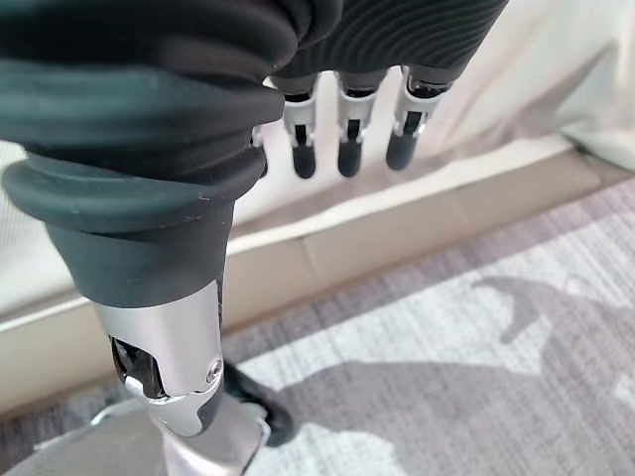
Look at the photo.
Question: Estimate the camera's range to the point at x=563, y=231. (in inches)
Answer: 27.8

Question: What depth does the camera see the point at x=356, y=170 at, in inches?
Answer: 6.7

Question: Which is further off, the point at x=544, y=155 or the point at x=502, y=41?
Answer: point at x=544, y=155

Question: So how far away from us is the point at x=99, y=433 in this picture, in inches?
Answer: 6.0

